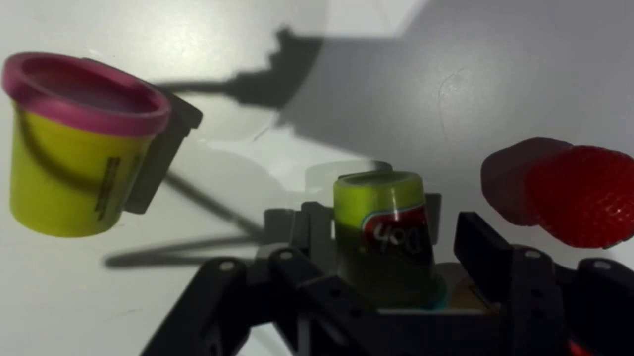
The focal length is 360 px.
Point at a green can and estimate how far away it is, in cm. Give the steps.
Location: (388, 243)
Edge pixels: (334, 248), (429, 235)
Size in the image = sqrt((429 - 334)**2 + (248 - 235)**2) = 96 px
Real size ~ 3.9 cm
Distance = focal length * real size / size in the image = 360 * 3.9 / 96 = 14.6 cm
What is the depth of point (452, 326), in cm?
9.1
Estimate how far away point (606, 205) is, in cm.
14.1
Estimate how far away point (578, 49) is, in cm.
16.5
